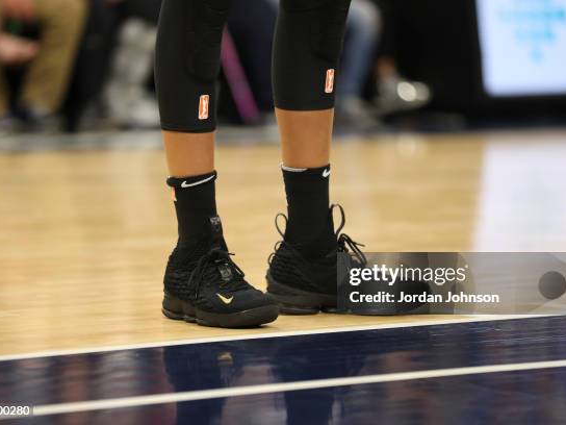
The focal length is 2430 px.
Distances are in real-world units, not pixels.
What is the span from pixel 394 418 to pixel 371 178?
5311mm

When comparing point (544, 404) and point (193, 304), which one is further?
point (193, 304)

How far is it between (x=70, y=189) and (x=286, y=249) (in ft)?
12.3

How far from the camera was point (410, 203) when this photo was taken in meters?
6.28

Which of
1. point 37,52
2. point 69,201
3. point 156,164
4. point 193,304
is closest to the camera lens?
point 193,304

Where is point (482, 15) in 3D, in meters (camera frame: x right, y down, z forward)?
(1.06, -1.05, 12.95)

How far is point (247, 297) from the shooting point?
331 cm

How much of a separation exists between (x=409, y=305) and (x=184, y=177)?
366 millimetres

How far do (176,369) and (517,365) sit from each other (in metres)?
0.39

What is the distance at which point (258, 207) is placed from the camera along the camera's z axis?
6.18 metres

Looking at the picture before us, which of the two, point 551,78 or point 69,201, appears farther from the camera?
point 551,78

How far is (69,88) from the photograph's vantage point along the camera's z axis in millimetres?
12350

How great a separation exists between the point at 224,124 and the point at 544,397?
1076 centimetres

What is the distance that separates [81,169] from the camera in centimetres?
856

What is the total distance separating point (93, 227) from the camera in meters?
5.60

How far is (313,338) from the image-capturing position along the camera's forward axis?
10.3 ft

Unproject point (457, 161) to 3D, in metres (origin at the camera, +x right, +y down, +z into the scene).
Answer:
(0.63, -0.18, 8.79)

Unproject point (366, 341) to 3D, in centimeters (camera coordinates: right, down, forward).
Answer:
(11, 16, 309)

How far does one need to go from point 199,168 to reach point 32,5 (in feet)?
27.1

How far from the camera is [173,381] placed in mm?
2676

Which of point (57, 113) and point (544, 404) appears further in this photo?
point (57, 113)

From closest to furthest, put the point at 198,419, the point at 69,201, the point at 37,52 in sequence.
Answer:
the point at 198,419 < the point at 69,201 < the point at 37,52

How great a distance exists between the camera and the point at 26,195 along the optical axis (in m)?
7.00
